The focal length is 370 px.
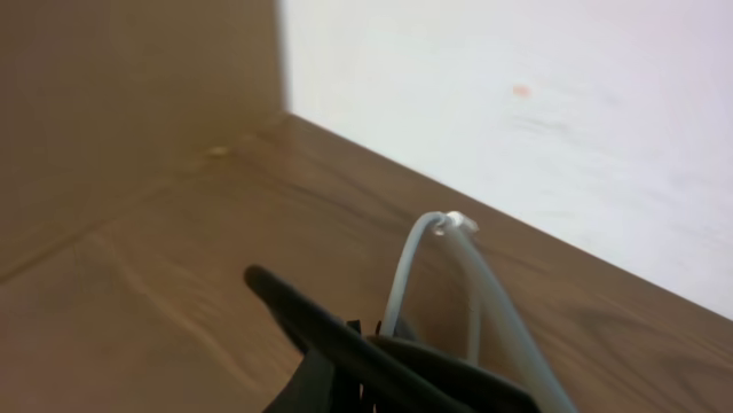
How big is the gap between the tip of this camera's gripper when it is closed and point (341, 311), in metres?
0.300

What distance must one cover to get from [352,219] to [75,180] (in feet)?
1.023

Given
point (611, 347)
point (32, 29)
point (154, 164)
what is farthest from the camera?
point (154, 164)

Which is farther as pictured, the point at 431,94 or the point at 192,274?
the point at 431,94

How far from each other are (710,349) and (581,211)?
18.6 centimetres

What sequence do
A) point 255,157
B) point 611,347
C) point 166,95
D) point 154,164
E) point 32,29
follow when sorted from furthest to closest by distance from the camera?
point 255,157 > point 154,164 > point 166,95 > point 611,347 > point 32,29

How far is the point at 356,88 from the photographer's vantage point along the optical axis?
1.740ft

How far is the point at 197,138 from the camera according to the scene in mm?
511

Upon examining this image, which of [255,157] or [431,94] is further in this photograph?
[255,157]

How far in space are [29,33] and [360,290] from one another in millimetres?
379

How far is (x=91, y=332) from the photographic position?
0.347 metres

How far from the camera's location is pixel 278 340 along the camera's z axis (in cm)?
35.8

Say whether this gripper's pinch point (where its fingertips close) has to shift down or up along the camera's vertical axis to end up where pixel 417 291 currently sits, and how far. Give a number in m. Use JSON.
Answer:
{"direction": "down", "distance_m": 0.060}

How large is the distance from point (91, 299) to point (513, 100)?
1.610 feet

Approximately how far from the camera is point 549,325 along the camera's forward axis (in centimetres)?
39.3

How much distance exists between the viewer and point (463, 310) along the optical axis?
0.398m

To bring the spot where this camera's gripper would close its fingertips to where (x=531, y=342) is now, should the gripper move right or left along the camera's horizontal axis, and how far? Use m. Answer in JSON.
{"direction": "right", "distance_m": 0.166}

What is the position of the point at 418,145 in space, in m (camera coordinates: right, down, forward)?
(0.069, -0.087, 0.524)

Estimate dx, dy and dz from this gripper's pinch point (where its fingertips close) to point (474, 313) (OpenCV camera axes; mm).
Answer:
(113, 80, 300)

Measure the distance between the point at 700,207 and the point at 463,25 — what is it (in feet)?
0.990

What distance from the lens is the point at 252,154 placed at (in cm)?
55.2

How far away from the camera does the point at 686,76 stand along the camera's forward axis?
0.317 m

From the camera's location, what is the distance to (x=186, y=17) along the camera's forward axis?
418 mm

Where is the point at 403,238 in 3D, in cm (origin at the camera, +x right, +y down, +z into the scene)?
(4.2, 3.9, 46.1)

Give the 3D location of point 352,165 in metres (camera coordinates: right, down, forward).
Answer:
(-0.025, -0.061, 0.552)

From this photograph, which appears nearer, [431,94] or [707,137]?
[707,137]

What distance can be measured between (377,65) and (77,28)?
31.8cm
